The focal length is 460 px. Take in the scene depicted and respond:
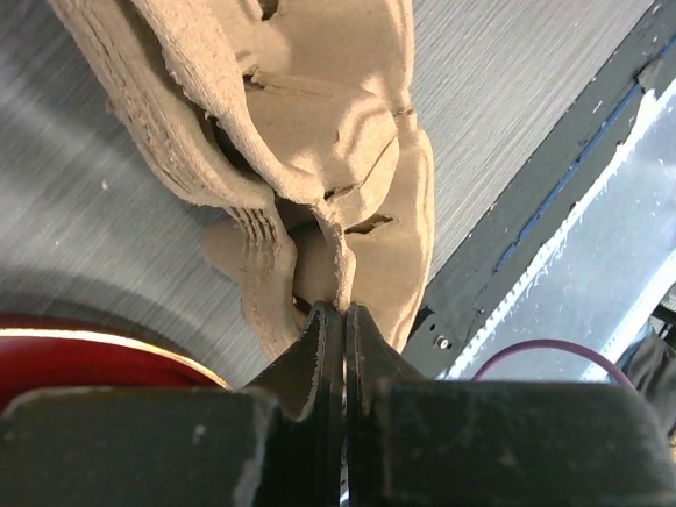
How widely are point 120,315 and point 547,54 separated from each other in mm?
315

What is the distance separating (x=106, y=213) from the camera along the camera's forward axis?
187 millimetres

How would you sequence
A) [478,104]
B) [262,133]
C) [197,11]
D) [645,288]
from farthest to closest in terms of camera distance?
[645,288] → [478,104] → [262,133] → [197,11]

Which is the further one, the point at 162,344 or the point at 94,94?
the point at 162,344

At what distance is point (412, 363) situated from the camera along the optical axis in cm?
35.7

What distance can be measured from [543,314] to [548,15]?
0.994ft

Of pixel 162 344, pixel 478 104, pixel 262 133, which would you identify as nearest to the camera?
pixel 262 133

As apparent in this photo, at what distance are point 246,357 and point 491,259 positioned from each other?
0.22 meters

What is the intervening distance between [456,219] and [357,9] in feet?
0.66

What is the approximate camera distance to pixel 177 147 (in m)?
0.12

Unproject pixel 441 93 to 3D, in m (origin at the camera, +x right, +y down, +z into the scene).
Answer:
(0.062, -0.095, 0.270)

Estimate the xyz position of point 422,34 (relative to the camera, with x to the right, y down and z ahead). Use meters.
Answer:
(0.046, -0.118, 0.244)

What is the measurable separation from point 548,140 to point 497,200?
0.07m

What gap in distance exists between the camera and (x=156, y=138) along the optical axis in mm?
123

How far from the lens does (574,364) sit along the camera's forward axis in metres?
0.61

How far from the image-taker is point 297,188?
0.423ft

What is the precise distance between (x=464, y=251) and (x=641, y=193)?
0.31 metres

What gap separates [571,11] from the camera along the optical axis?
1.020ft

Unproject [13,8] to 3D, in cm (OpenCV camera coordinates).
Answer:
(-10.2, -7.7, 14.6)

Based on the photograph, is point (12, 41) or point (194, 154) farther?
point (12, 41)

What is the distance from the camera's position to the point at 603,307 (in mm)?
594

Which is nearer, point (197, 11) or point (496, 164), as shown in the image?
point (197, 11)

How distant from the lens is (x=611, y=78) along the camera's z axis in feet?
1.24
